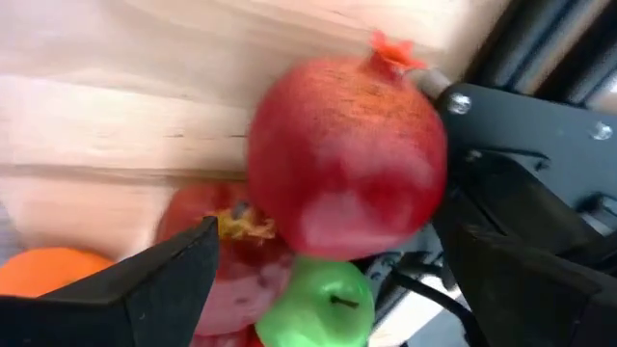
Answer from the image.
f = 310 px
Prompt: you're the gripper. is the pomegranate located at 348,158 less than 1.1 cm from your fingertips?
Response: No

